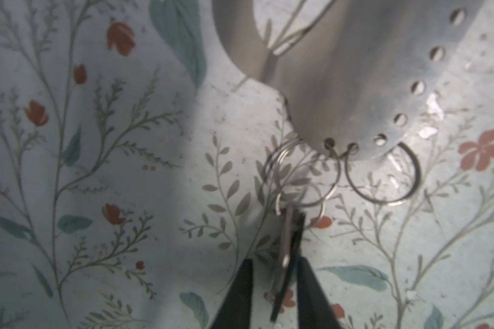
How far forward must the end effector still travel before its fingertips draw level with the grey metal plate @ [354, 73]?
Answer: 1.3 cm along the approach axis.
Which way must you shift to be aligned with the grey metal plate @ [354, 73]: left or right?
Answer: Right, no doubt.
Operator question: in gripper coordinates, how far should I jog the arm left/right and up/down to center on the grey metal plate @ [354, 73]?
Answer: The gripper should go 2.9 cm to the right and 7.8 cm up.
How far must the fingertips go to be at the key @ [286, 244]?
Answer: The key @ [286, 244] is 1.7 cm away.
